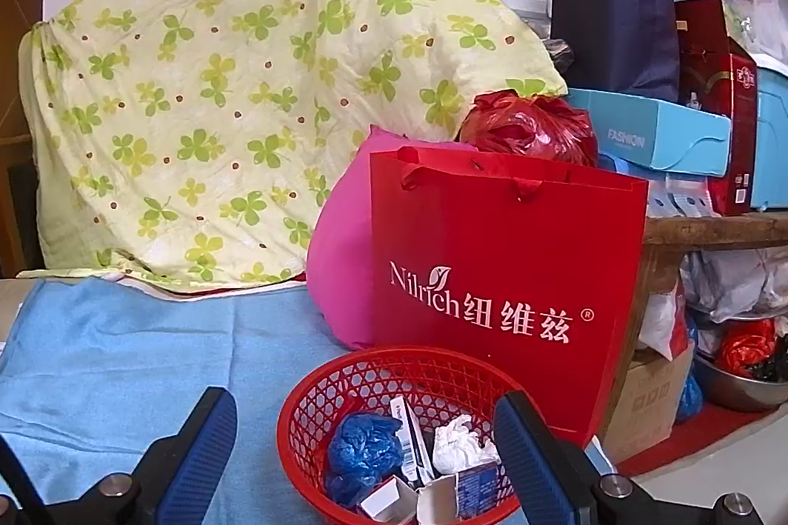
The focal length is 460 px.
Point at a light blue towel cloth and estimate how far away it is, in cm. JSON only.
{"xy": [117, 355], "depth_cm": 75.3}
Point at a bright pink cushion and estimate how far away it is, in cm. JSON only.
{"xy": [342, 260], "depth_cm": 74.4}
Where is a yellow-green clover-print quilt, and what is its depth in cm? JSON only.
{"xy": [244, 74], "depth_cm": 115.1}
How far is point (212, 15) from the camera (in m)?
1.091
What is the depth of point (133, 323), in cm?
85.9
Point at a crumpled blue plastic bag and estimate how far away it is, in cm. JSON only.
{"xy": [364, 449], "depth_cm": 37.8}
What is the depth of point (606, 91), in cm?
67.7
